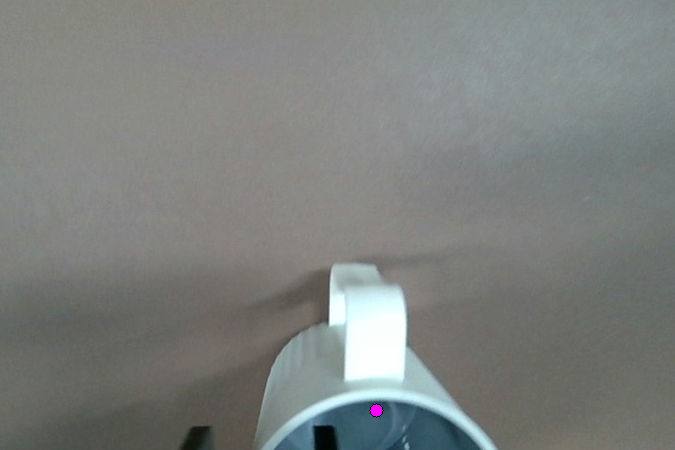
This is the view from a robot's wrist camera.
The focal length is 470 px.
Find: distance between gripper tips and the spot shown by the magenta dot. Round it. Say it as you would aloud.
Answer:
Seven centimetres
